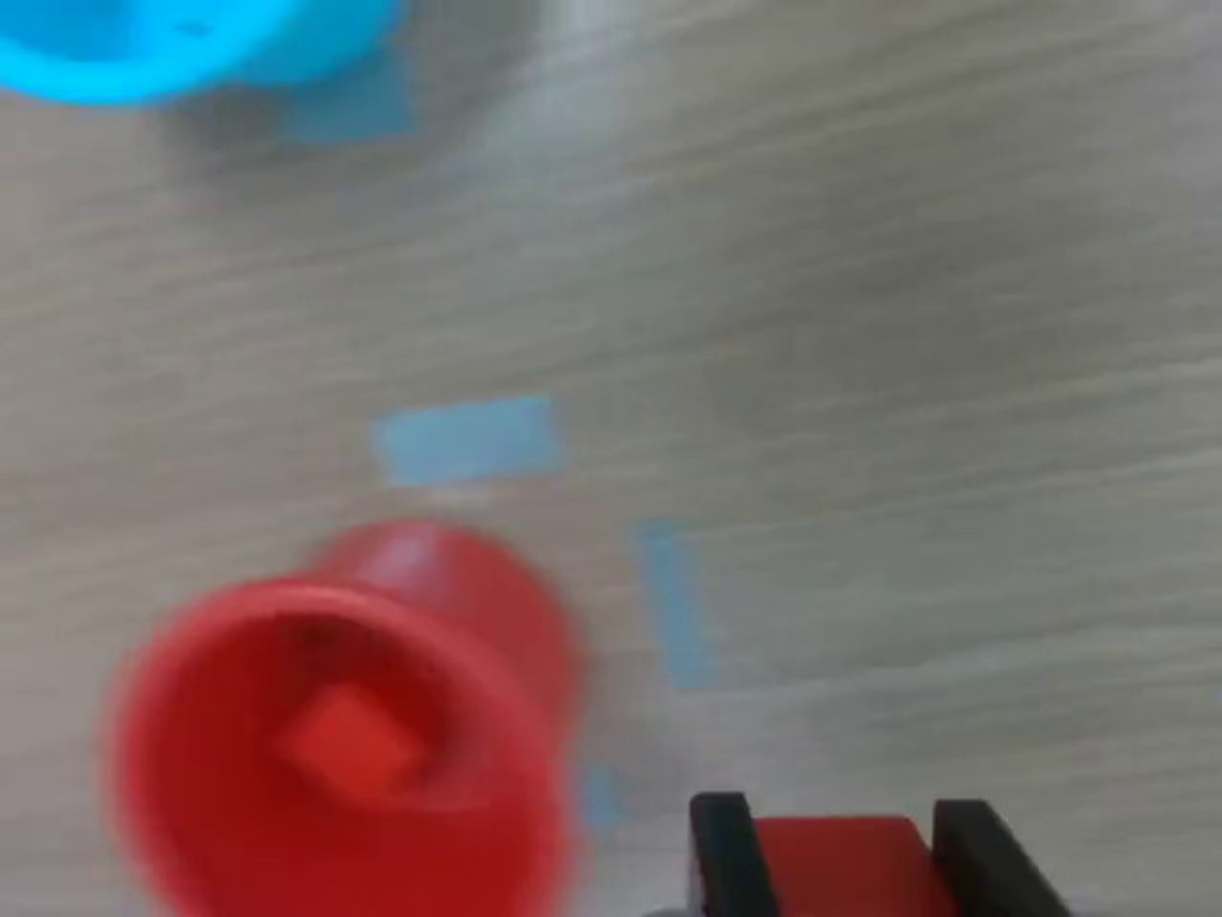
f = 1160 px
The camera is 27.1 centimetres above the tabletop.
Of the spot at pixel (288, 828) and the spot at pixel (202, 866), the spot at pixel (202, 866) is higher.
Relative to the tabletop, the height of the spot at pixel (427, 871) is 3.5 centimetres.
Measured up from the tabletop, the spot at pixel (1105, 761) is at 0.0 centimetres.
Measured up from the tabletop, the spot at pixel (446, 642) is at 7.8 centimetres.
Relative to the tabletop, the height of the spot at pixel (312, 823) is 3.4 centimetres.
